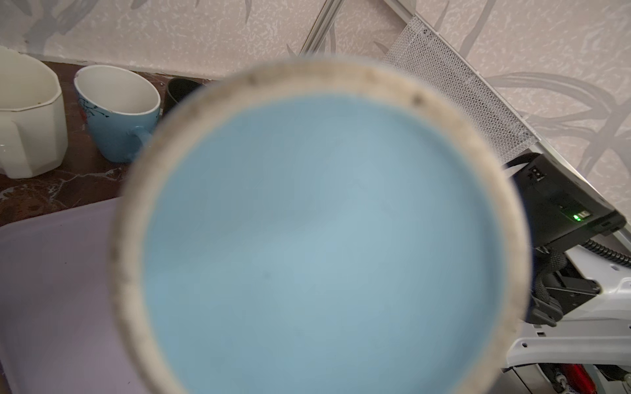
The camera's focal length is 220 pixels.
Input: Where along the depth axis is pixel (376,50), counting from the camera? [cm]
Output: 64.0
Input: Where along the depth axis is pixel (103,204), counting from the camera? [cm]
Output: 28.6
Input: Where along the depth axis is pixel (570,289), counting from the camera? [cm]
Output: 21.1
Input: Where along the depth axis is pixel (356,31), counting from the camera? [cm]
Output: 65.6
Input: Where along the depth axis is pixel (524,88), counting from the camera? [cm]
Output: 48.3
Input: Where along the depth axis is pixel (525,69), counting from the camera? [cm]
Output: 47.6
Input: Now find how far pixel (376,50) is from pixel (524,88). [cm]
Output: 36.5
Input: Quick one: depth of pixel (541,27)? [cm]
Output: 44.7
